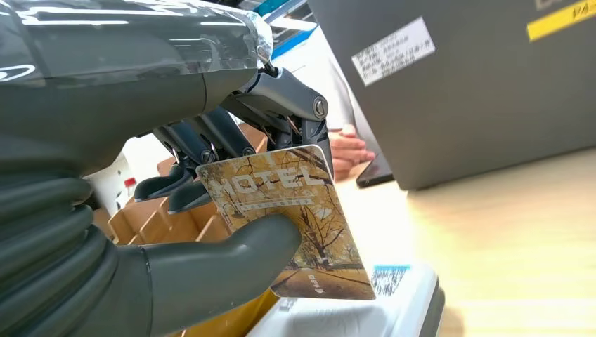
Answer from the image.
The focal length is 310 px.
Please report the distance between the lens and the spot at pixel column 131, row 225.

0.329 m.

